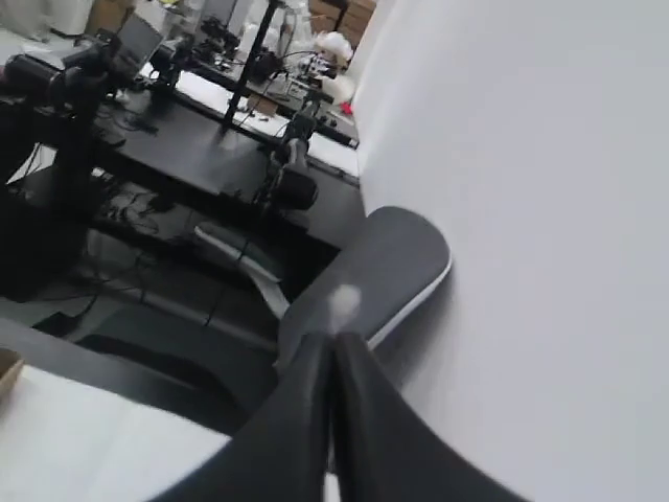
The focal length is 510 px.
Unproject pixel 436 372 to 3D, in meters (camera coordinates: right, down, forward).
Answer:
(0.153, 0.220, 0.781)

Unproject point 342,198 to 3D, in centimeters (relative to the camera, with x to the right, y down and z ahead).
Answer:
(2.4, -11.5, 197.0)

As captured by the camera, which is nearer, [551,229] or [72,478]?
[72,478]

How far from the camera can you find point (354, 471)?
74mm

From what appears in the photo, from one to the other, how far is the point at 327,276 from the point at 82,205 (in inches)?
51.84

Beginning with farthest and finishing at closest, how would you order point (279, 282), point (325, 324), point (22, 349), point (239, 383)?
point (279, 282) > point (239, 383) > point (325, 324) > point (22, 349)

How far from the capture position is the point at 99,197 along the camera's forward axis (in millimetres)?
2234

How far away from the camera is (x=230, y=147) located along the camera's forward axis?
6.181 feet

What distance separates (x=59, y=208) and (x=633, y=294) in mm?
1881

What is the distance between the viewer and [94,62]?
1273mm

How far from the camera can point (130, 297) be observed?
2064 mm

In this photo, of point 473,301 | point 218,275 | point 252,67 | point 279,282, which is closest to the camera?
point 473,301

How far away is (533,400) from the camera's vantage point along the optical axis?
1.776 feet

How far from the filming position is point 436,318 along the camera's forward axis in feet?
2.827

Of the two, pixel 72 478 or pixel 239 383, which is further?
pixel 239 383

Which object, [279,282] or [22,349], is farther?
[279,282]

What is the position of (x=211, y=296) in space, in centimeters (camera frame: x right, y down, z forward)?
(-56.6, 31.2, 233.3)

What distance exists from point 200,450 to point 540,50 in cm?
80.1

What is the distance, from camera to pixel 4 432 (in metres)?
0.521

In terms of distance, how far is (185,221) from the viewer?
2.783 m

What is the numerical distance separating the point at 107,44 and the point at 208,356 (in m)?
0.824

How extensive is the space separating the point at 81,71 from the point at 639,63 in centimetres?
114.4

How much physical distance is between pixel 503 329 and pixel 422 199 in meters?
0.583
